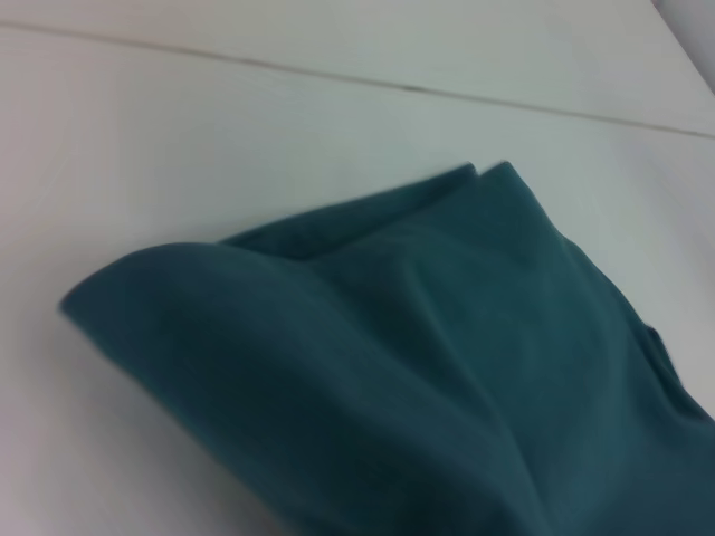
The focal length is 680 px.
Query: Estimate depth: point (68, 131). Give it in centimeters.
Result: 25.9 cm, roughly.
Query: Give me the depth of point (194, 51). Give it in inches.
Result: The camera is 12.6 in from point (194, 51).
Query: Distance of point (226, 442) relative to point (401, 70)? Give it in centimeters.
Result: Just about 26.9 cm.
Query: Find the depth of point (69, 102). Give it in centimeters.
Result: Close to 26.6 cm.
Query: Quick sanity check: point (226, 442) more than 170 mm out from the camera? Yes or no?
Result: Yes.
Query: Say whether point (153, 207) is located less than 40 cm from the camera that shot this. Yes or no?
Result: Yes.
